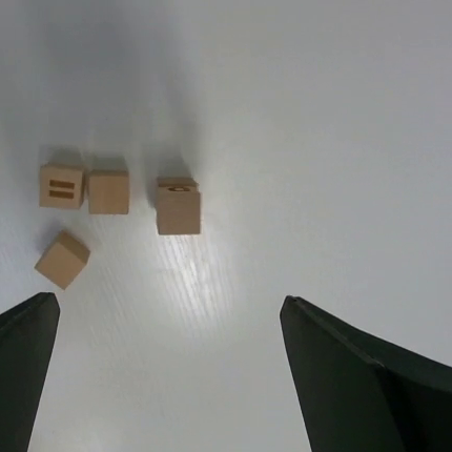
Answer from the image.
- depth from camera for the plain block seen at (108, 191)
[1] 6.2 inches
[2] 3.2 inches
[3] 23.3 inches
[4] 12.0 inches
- [4]
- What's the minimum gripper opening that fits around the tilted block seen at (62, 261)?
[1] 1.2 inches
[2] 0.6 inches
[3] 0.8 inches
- [1]
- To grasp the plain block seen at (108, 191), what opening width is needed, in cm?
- 3.1 centimetres
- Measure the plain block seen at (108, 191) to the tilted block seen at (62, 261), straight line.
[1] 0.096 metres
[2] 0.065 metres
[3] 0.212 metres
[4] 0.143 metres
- [2]
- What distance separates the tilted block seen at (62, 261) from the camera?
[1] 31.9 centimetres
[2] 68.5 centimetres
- [1]
